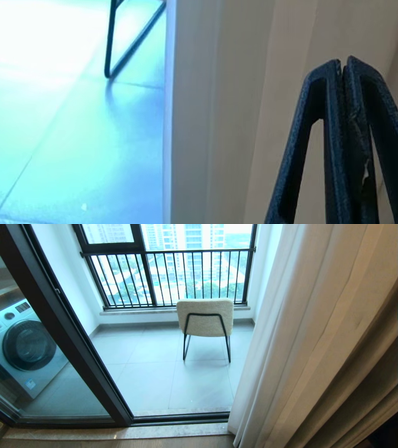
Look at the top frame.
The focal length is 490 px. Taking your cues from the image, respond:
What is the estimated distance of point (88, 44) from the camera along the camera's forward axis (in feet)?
6.665

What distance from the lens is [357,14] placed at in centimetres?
39.8

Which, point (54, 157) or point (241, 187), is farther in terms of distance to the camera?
point (54, 157)

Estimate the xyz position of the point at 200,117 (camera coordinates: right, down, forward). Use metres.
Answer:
(0.005, 0.007, 0.548)

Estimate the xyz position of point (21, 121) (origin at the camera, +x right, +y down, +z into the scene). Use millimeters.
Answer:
(-541, 28, 1708)

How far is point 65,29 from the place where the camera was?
2.105 metres

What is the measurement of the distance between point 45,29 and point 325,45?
1.828 metres

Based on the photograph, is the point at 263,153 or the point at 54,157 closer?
the point at 263,153

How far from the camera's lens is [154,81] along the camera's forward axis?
6.172 feet

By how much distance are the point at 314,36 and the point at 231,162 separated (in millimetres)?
189

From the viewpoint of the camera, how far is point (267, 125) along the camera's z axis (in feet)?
1.648

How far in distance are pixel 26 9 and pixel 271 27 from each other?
1942 mm

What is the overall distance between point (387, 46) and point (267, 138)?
163mm

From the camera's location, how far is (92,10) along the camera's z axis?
87.32 inches

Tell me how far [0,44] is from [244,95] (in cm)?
171.0

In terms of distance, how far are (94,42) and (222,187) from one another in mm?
1559

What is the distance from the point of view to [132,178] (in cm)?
153.5

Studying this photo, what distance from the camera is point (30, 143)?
1634mm

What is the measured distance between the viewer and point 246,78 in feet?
1.548

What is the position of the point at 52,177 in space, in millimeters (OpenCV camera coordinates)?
(-404, 186, 1536)
